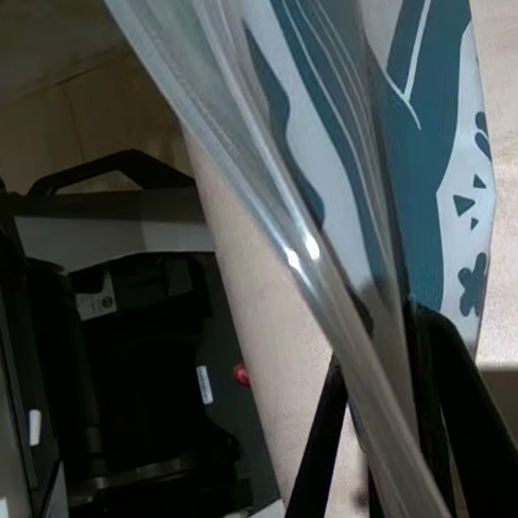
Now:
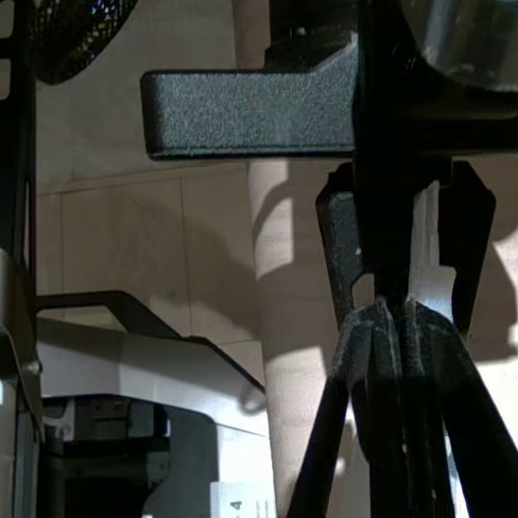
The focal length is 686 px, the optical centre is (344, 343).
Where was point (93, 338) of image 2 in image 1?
[111, 201]
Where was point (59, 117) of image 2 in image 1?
out of view
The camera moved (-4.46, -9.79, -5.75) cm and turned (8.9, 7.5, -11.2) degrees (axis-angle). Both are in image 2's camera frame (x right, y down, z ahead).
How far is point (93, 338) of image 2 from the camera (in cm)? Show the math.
In image 1: (111, 201)
Lens distortion: small
With the camera's turn undone = (111, 201) rotated by (-8.9, -7.5, 11.2) degrees = (37, 252)
Disparity in y = 252 - 338 = -86 px
Pixels from centre = 252 - 343 = -91 px
Depth = (focal length × move down - pixels from centre × move ahead) / disparity = (686 × (-9.79) - (-91) × (-5.75)) / (-86) = (-6715.94 - 523.25) / (-86) = -7239.19 / (-86) = 84.2 cm
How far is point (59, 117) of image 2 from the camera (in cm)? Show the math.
In image 1: out of view, so can't triangulate
Depth by eye ≈ 125.5 cm
